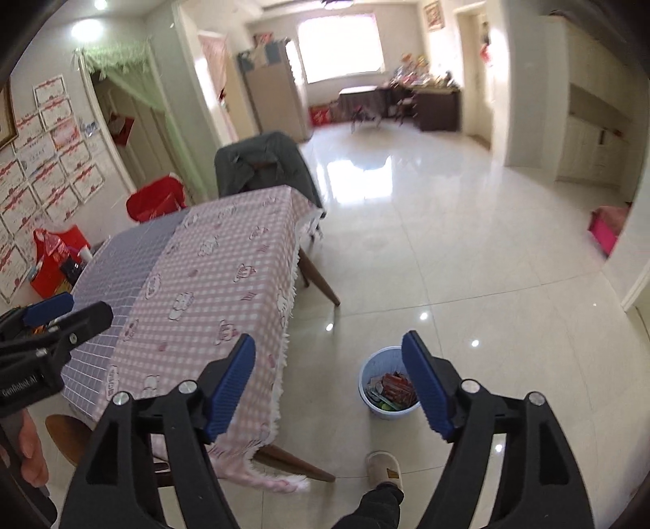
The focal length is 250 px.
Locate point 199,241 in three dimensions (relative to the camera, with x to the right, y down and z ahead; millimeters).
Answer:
(-381, -93, 678)

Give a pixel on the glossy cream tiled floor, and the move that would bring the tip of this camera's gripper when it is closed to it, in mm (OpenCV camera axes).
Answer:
[467,244], offset (929, -220, 1326)

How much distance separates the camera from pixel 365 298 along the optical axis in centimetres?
133.0

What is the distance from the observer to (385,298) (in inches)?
51.41

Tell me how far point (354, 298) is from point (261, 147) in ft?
3.237

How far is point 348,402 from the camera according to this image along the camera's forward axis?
95.7cm

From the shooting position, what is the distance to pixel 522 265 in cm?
123.5

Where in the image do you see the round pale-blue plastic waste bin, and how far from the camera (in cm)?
(388, 385), 85.2 cm

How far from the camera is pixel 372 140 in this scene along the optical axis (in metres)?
3.199

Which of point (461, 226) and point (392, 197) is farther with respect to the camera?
point (392, 197)

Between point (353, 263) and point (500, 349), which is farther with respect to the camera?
point (353, 263)

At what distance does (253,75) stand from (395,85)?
2.400 meters

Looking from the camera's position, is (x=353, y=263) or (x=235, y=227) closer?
(x=235, y=227)

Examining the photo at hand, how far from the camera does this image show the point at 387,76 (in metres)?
3.726

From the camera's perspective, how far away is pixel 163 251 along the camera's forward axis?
697 mm

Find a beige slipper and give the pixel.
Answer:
[384, 466]

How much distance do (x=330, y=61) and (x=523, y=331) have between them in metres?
5.187

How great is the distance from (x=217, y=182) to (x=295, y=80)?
2897mm

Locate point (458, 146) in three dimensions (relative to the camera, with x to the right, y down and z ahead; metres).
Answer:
(1.764, -1.688, 2.711)

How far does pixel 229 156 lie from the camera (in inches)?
48.84
